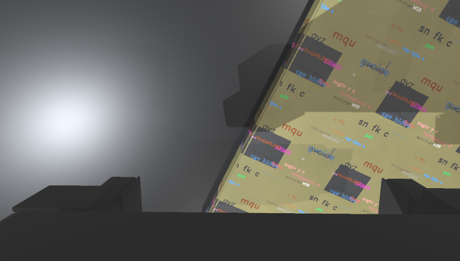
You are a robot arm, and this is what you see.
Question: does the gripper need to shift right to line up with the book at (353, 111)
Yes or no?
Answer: Yes.

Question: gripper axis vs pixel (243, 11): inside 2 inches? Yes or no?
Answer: No.

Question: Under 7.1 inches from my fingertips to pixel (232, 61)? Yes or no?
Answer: Yes.

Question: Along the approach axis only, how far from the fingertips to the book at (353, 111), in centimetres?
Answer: 4.1

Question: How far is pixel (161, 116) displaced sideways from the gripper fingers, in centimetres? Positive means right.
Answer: -5.8

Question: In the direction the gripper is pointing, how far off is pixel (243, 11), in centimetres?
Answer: 4.8

